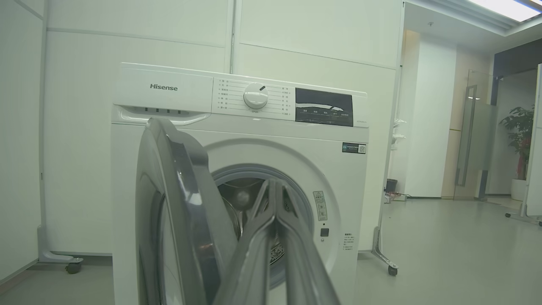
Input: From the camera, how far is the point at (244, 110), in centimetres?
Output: about 46.4cm
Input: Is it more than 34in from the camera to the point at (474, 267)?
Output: yes
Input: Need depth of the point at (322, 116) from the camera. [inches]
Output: about 19.4in
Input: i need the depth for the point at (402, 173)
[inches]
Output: about 119.7in
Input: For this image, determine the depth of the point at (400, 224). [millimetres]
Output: about 1829mm
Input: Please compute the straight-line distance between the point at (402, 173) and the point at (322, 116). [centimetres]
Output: about 317.6cm
